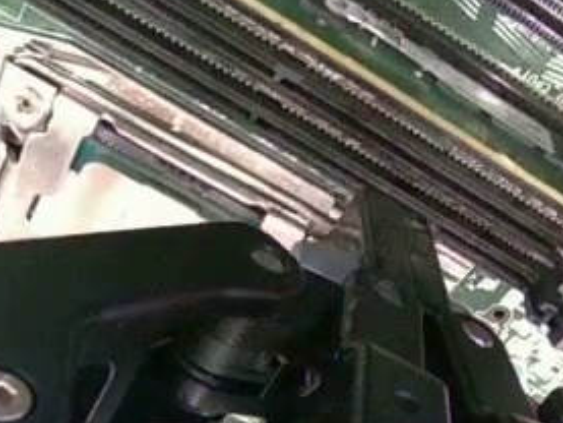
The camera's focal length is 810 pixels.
Question: Check whether the distance from the camera to the surface at (11,363) exceeds 6 inches.
Answer: no

Question: Compute the norm of the vector from the surface at (11,363) to the surface at (366,210). (in inches)
Answer: 3.4 inches

Question: How far does the camera sit from the surface at (352,326) in inches?
Answer: 4.2 inches

Question: What depth does the camera see the surface at (98,299) at in inches?
Answer: 3.5 inches

